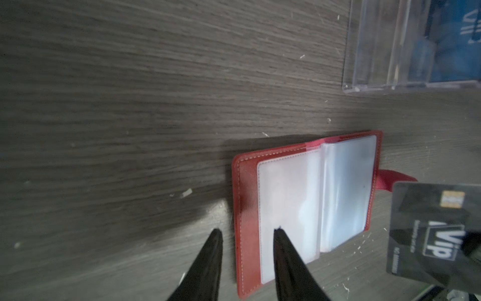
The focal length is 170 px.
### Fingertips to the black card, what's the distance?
13.6 centimetres.

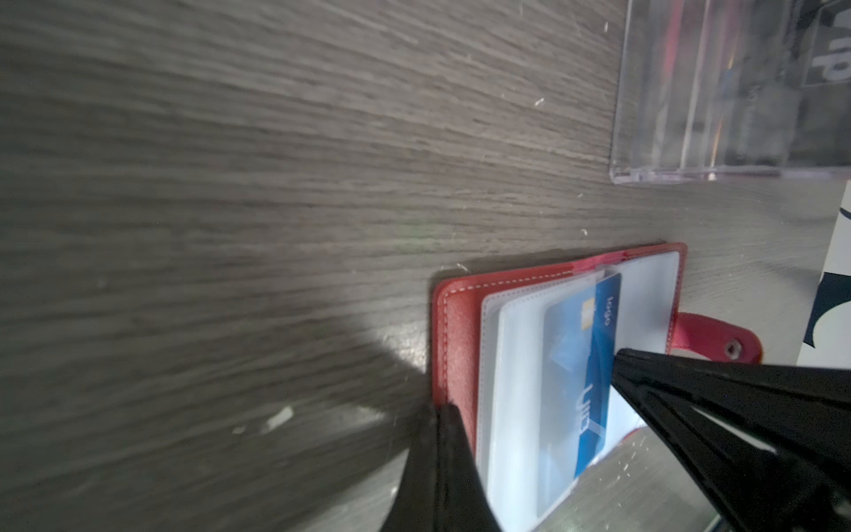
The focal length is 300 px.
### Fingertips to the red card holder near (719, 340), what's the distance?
15.6 centimetres.

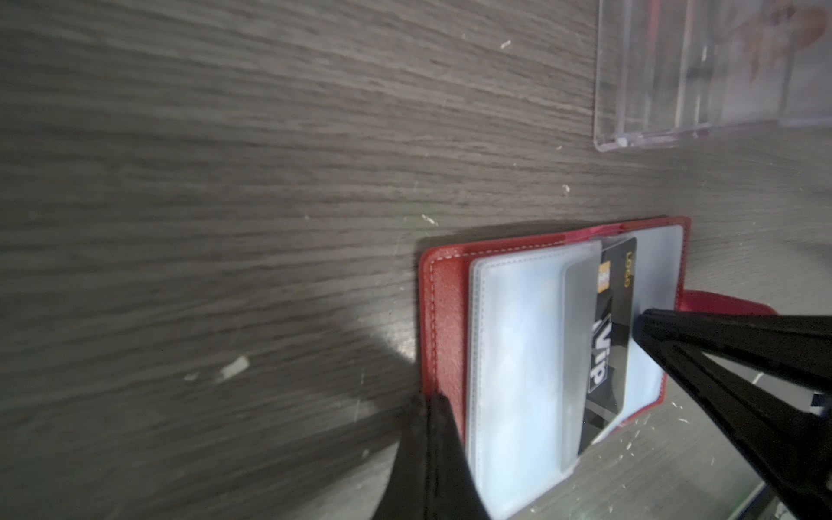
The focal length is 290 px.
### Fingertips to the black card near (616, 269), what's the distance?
9.8 centimetres.

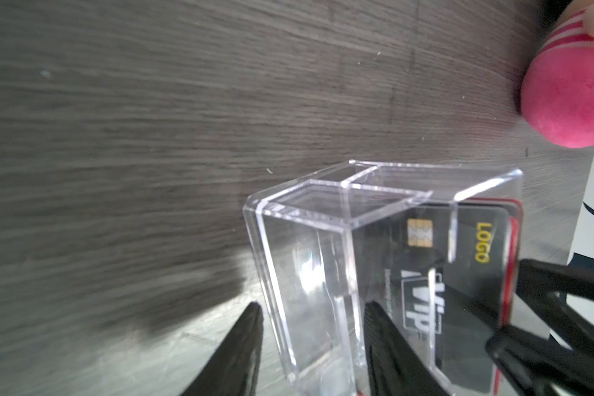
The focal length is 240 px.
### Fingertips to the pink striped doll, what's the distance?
23.8 centimetres.

